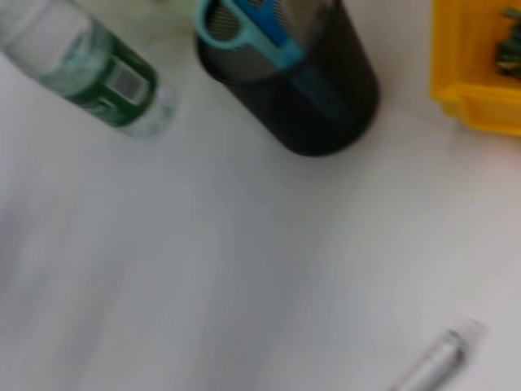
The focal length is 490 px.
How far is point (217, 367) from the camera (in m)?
0.321
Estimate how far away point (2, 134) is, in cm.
51.2
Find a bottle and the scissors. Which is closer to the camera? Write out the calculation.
Bottle: pixel (98, 68), depth ≈ 34.4 cm
Scissors: pixel (245, 28), depth ≈ 28.5 cm
Compare the depths: 28.5 < 34.4
Closer: scissors
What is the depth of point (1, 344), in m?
0.415
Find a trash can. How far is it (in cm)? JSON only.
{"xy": [480, 73], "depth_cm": 28.3}
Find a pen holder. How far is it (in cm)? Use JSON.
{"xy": [301, 90], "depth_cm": 26.9}
